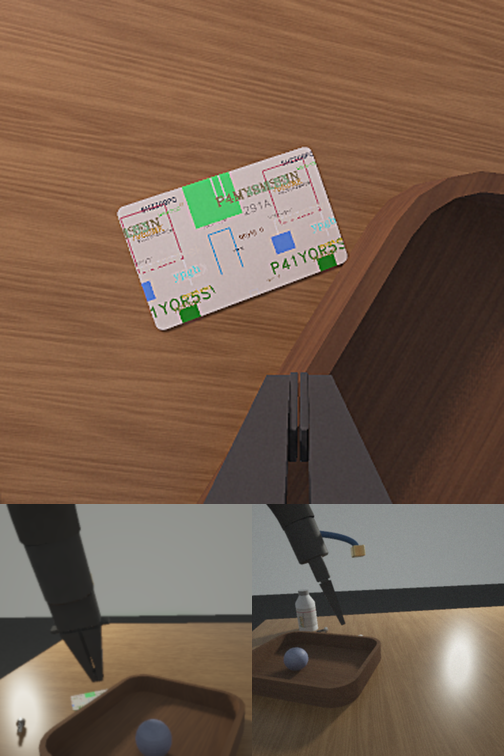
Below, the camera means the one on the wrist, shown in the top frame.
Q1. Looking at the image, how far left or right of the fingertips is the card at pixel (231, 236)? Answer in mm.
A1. 29 millimeters to the left to line up with the card at pixel (231, 236).

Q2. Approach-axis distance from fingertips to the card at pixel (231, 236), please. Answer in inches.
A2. About 2.6 inches.

